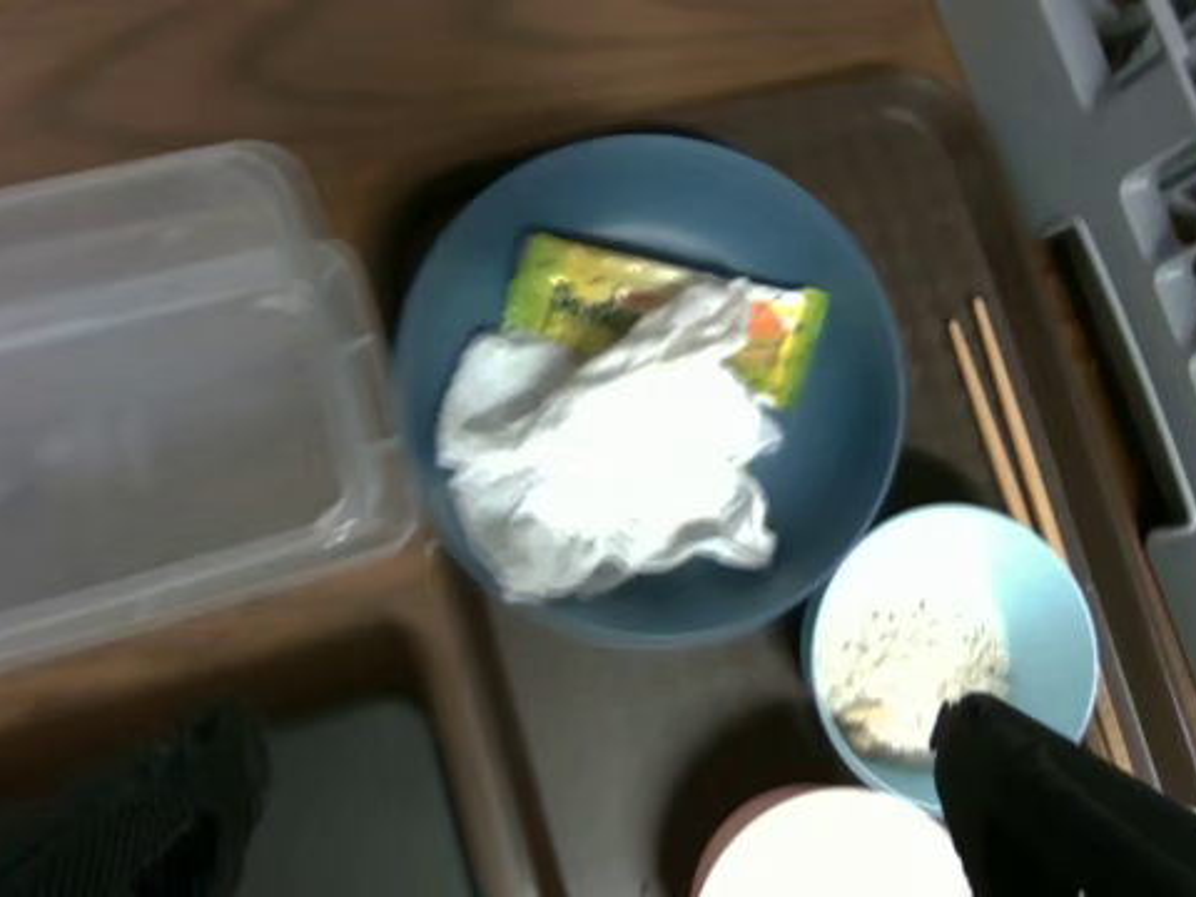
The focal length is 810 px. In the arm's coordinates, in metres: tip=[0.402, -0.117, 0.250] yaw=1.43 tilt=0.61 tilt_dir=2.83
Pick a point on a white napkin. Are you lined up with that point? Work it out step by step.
White napkin: at (596, 452)
Spot straight below the gripper: (527, 619)
Gap right in the picture ≈ 0.026 m
Gap up in the picture ≈ 0.065 m
Picture right, in the arm's axes = (cos(yaw), sin(yaw)) = (cos(1.43), sin(1.43)) = (0.140, 0.990)
Picture up, in the arm's axes = (-sin(yaw), cos(yaw)) = (-0.990, 0.140)
Move = gap right × picture right + gap up × picture up = 0.026 × (0.140, 0.990) + 0.065 × (-0.990, 0.140) = (-0.061, 0.035) m
Goal = tip + move = (0.402, -0.117) + (-0.061, 0.035) = (0.341, -0.082) m
Distance to move = √((-0.061)² + 0.035²) = 0.070 m
Lined up (within 0.02 m)? 0.070 ≥ 0.02, so no
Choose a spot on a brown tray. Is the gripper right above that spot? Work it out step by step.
Brown tray: at (661, 733)
Spot straight below the gripper: (527, 619)
Gap right in the picture ≈ 0.060 m
Gap up in the picture ≈ -0.050 m
Picture right, in the arm's axes = (cos(yaw), sin(yaw)) = (cos(1.43), sin(1.43)) = (0.140, 0.990)
Picture up, in the arm's axes = (-sin(yaw), cos(yaw)) = (-0.990, 0.140)
Move = gap right × picture right + gap up × picture up = 0.060 × (0.140, 0.990) + (-0.050) × (-0.990, 0.140) = (0.058, 0.052) m
Goal = tip + move = (0.402, -0.117) + (0.058, 0.052) = (0.460, -0.065) m
Distance to move = √(0.058² + 0.052²) = 0.078 m
Lined up (within 0.02 m)? 0.078 ≥ 0.02, so no
